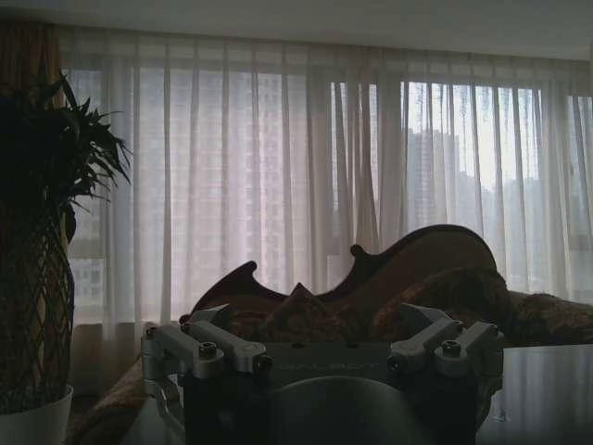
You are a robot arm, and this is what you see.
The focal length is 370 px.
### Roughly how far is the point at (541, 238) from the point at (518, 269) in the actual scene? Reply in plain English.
I'd say 1.0 ft.

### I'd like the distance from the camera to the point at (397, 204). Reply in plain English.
The point at (397, 204) sits about 8.4 ft away.

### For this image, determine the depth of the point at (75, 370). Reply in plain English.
It's 7.3 ft away.

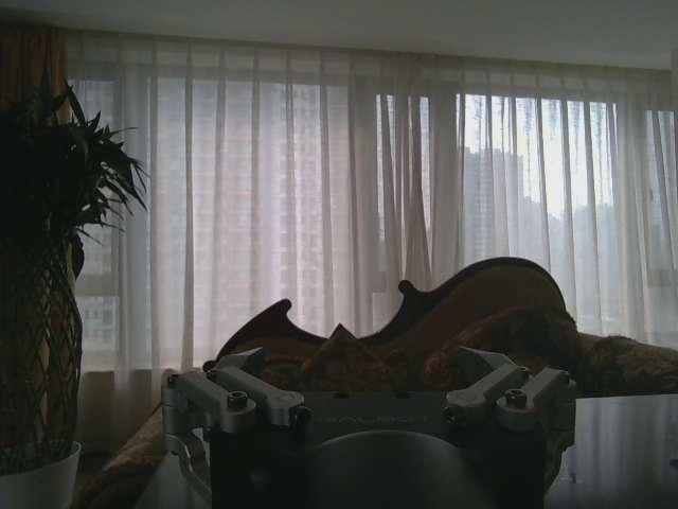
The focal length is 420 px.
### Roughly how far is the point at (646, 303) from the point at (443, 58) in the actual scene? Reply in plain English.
I'd say 6.8 ft.

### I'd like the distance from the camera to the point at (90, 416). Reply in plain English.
The point at (90, 416) sits about 7.3 ft away.

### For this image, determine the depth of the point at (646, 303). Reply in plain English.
It's 8.9 ft away.

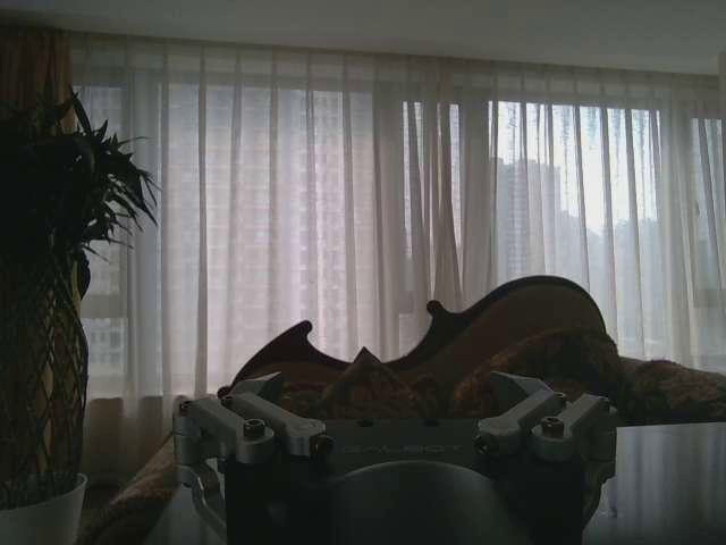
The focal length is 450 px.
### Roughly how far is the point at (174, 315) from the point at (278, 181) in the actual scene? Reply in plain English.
I'd say 2.9 ft.

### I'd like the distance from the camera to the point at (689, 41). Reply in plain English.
The point at (689, 41) sits about 7.2 ft away.

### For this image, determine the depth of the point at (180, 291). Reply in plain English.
It's 7.6 ft away.

